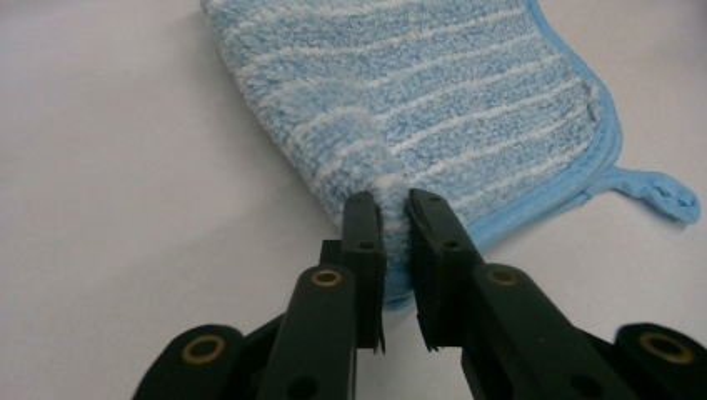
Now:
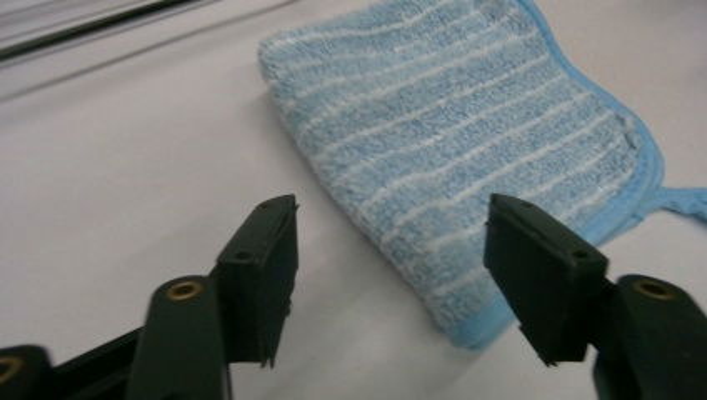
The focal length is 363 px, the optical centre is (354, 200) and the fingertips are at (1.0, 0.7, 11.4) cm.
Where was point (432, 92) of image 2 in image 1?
[386, 28]
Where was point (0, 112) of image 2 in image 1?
out of view
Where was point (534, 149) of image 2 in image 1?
[488, 107]
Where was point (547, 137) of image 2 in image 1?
[505, 96]
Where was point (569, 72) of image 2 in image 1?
[543, 31]
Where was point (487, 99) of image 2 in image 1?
[448, 45]
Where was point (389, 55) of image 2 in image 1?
out of view
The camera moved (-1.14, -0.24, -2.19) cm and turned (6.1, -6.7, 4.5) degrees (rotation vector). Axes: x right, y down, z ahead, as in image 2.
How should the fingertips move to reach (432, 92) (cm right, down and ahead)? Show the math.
Match in image 1: (386, 28)
Lens distortion: small
Without the rotation = (386, 28) rotated by (-6.1, 6.7, -4.5) degrees = (415, 68)
Shift in y = 68 - 92 = -24 px
Pixels from centre = 68 - 200 = -132 px
Depth = (focal length · move down - pixels from centre · move ahead) / shift = (363 · (-0.24) - (-132) · (-2.19)) / (-24) = (-87.12 - 289.08) / (-24) = -376.2 / (-24) = 15.7 cm
Right of the camera = (x - centre x) · depth / focal length = (432 - 354) · 15.7 / 363 = 3.4 cm
Down from the camera = (y - centre y) · depth / focal length = (92 - 200) · 15.7 / 363 = -4.7 cm
Offset = (right, down, depth) - fingertips = (3.4, -4.7, 15.7) - (1.0, 0.7, 11.4) = (2.4, -5.4, 4.3) cm
If I closed now, would that point be between the fingertips? no
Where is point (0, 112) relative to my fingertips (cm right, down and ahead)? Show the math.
Match in image 1: out of view, so can't triangulate
Depth by eye ≈ 15.7 cm
Right of the camera = (x - centre x) · depth / focal length = (0 - 354) · 15.7 / 363 = -15.3 cm
Down from the camera = (y - centre y) · depth / focal length = (112 - 200) · 15.7 / 363 = -3.8 cm
Offset = (right, down, depth) - fingertips = (-15.3, -3.8, 15.7) - (1.0, 0.7, 11.4) = (-16.3, -4.5, 4.3) cm
If I closed now, would that point be between the fingertips? no
